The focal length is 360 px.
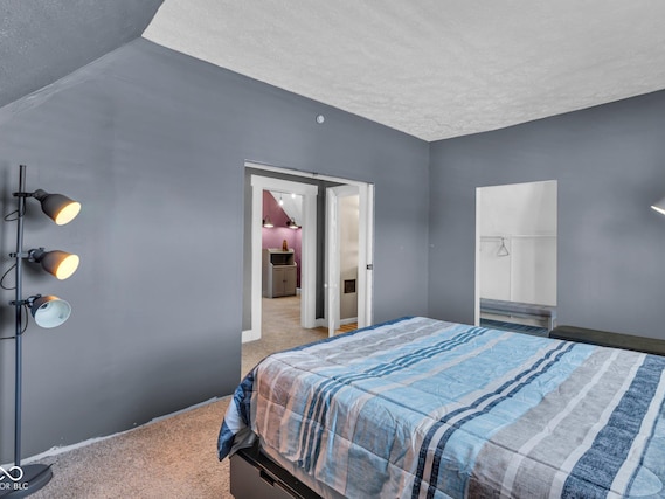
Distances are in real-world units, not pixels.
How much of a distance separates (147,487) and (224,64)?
2712mm

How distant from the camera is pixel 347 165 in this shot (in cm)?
370

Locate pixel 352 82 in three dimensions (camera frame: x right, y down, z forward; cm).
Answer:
(17, -138, 298)

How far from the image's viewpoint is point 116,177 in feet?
7.64

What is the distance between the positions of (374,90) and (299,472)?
2.88 metres

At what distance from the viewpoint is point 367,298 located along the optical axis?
13.2 feet

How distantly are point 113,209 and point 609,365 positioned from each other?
2.88 m

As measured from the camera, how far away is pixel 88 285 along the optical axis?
2.24m

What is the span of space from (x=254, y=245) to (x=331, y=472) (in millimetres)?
3883

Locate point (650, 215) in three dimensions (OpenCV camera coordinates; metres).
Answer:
(2.77, -0.29, 3.02)

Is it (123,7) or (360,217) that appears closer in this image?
(123,7)

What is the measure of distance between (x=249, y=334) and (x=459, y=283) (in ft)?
8.97

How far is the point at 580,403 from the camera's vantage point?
127 centimetres

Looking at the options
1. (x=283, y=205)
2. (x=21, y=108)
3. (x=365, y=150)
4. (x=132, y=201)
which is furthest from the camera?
(x=283, y=205)

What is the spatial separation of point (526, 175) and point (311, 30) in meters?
2.73

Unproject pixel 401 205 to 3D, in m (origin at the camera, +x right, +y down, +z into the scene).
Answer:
(0.83, -0.53, 4.29)

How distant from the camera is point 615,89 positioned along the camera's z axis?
2.95 m

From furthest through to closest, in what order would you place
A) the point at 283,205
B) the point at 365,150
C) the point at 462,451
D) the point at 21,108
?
the point at 283,205, the point at 365,150, the point at 21,108, the point at 462,451

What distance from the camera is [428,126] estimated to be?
4.01 metres

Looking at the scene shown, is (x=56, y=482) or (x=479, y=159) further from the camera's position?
(x=479, y=159)

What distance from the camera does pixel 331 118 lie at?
3530mm

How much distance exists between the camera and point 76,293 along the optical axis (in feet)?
7.21
